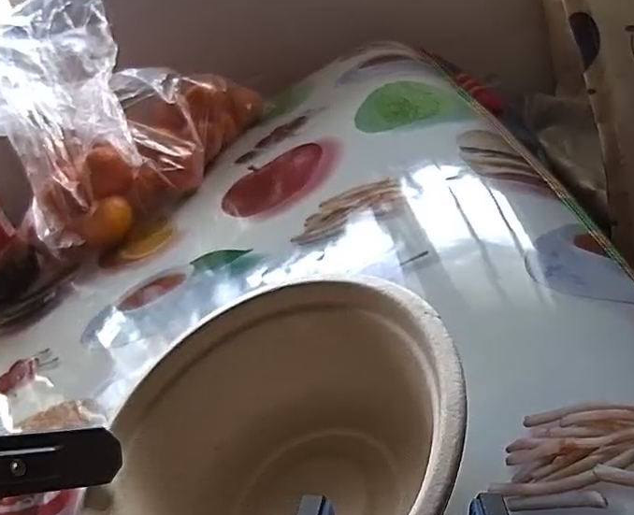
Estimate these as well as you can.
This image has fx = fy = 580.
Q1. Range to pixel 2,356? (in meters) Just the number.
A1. 0.384

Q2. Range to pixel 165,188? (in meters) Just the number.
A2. 0.438

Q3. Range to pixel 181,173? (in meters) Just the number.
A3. 0.446

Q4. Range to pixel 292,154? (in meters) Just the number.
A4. 0.432

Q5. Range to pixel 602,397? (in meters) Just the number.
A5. 0.162

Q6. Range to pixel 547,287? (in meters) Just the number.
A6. 0.211

